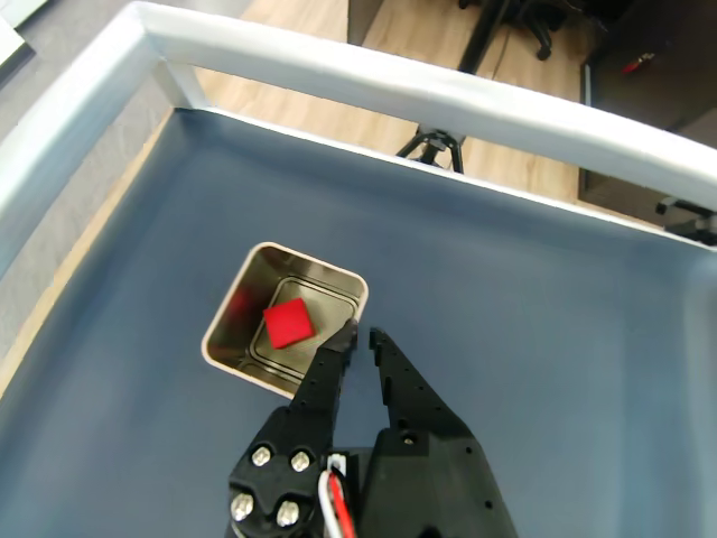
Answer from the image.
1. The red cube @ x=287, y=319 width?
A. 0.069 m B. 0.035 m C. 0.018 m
B. 0.035 m
